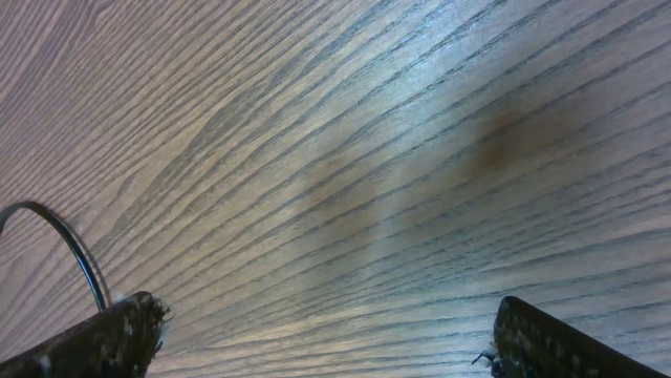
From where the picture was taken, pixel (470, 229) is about 14.4 centimetres away.
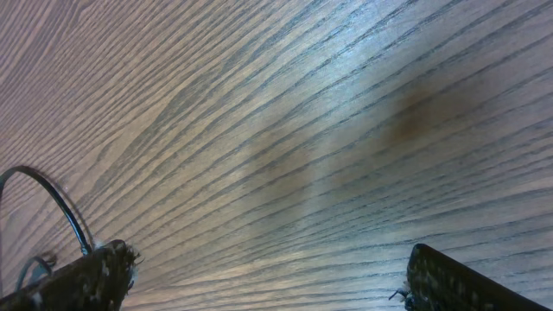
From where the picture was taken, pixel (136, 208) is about 21.7 centimetres away.
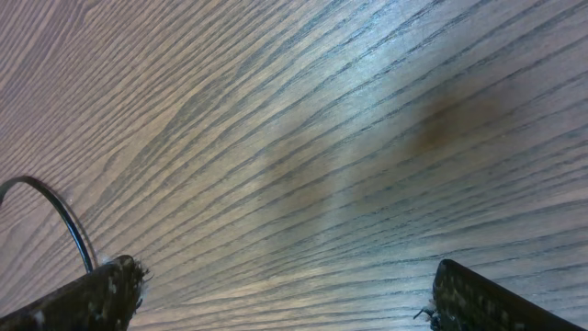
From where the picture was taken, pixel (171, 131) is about 18.7 centimetres away.
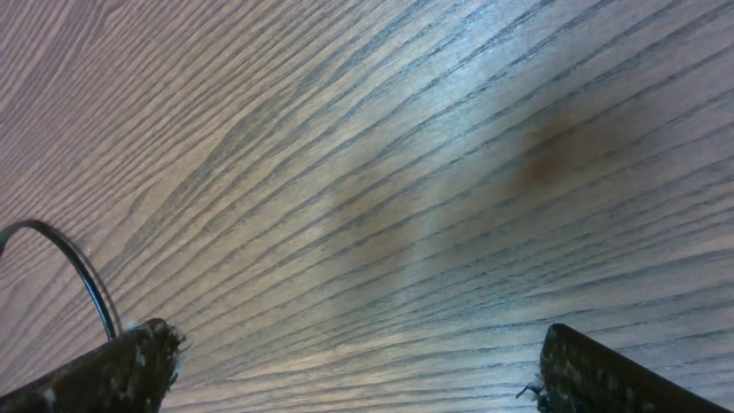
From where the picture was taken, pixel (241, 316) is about 20.7 centimetres away.
